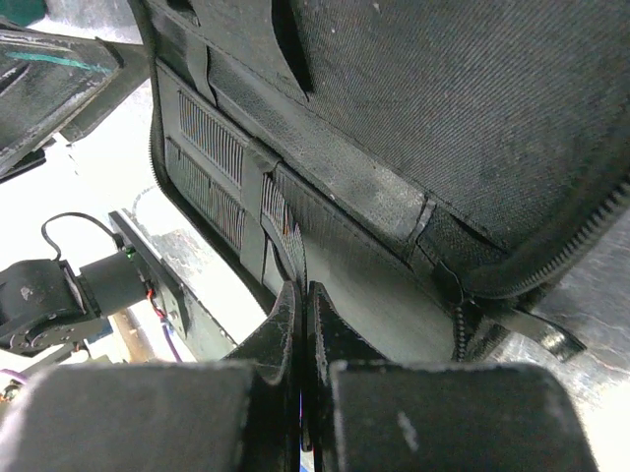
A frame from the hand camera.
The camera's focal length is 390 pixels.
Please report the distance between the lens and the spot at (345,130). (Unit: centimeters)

11 centimeters

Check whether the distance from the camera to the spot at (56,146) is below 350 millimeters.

No

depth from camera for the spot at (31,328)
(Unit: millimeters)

348 millimeters

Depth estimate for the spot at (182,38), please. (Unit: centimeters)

17 centimeters

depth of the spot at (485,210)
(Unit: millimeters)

91 millimeters

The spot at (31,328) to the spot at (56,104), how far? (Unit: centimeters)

27 centimeters

